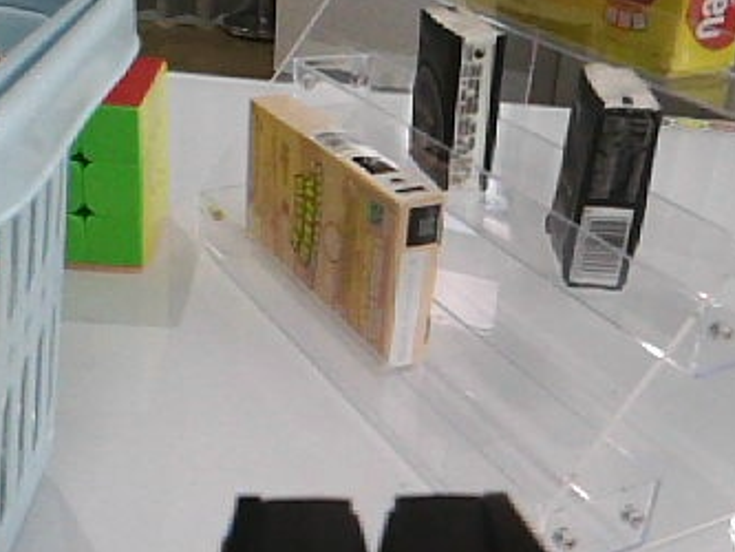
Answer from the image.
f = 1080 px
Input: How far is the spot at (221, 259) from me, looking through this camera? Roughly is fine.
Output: 59 cm
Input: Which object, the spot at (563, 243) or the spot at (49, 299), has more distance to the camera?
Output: the spot at (563, 243)
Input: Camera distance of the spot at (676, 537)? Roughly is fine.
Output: 42 cm
